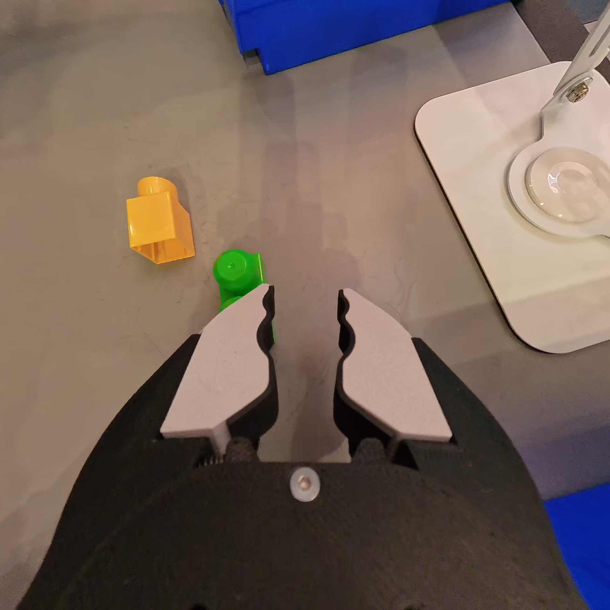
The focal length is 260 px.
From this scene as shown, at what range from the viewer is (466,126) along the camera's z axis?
21.5 cm

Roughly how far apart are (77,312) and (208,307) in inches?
4.00

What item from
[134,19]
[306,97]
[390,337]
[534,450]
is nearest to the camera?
[390,337]

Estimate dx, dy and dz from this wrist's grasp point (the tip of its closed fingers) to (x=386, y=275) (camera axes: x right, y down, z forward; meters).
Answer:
(0.062, -0.015, 0.050)

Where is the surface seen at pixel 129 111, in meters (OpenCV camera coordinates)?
(-0.162, -0.179, 0.236)

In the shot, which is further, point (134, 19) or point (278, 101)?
point (134, 19)

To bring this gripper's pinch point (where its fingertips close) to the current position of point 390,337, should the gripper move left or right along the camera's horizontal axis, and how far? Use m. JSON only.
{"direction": "right", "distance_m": 0.031}

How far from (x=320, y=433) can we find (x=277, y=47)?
0.310 meters

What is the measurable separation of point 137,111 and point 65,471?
0.976 feet

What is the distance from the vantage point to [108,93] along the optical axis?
24.1cm

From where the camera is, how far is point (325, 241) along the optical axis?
20.3 cm

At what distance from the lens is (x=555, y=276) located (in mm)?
186

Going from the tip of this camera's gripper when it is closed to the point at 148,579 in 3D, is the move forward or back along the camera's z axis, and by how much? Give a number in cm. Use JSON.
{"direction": "back", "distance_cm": 10.6}

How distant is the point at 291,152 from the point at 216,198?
0.248 ft

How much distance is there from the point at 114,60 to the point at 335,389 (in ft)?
1.212

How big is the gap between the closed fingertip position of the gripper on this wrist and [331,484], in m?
0.104

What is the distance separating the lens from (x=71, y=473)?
0.566 feet

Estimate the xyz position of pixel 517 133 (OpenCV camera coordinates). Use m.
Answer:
(0.176, -0.142, 0.212)

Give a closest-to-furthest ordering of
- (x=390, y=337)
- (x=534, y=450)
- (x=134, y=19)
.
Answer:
(x=390, y=337) → (x=534, y=450) → (x=134, y=19)

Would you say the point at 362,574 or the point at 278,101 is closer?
the point at 362,574

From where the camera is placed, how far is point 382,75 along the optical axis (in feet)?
0.768

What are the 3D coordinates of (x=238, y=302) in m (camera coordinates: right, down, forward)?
(-0.029, -0.001, 0.112)

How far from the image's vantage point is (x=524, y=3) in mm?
245

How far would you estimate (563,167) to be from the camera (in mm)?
194

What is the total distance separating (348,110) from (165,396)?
0.867 feet

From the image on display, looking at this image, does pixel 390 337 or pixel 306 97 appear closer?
pixel 390 337

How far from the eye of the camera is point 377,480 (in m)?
0.051
